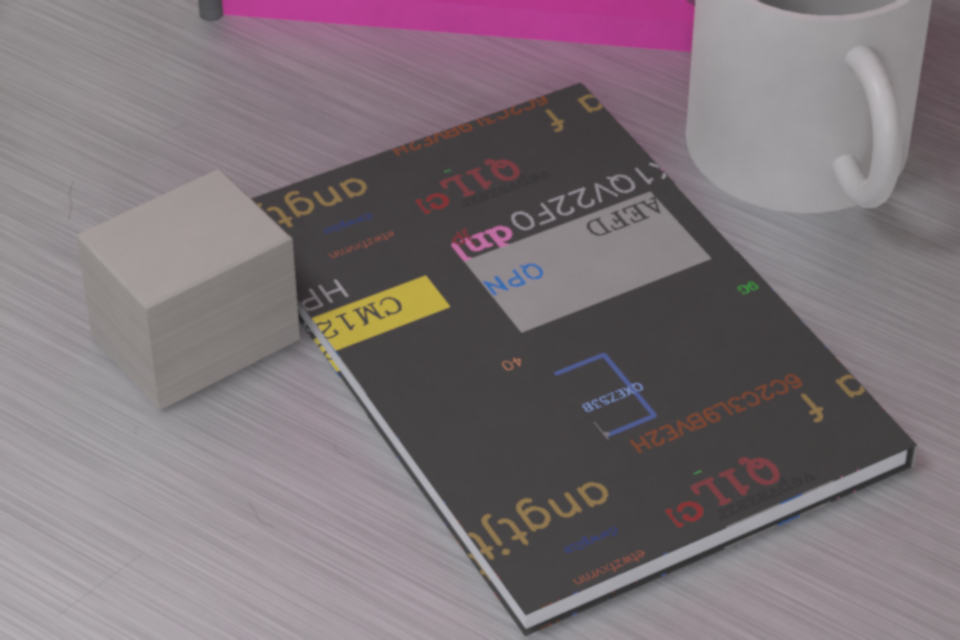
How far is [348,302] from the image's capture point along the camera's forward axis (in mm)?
879

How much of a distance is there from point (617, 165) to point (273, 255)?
6.04 inches

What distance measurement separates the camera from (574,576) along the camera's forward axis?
78.9cm

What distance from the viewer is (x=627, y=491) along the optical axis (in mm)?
815

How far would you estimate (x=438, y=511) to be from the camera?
822 millimetres

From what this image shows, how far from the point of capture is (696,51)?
922mm

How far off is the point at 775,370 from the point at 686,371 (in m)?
0.031

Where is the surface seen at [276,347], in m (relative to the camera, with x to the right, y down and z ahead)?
(-0.072, 0.010, 0.875)

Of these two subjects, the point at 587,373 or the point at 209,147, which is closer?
the point at 587,373

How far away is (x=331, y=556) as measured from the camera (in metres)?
0.810

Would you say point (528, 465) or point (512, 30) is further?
point (512, 30)

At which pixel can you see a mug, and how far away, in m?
[805,98], 0.892 m

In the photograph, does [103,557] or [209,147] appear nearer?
[103,557]

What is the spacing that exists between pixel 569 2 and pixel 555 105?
0.202 feet

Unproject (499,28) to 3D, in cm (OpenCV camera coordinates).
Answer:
(0.8, -11.8, 100.5)

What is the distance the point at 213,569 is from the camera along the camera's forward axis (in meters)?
0.806

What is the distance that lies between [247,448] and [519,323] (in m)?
0.105

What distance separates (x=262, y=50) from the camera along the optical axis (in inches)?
39.42
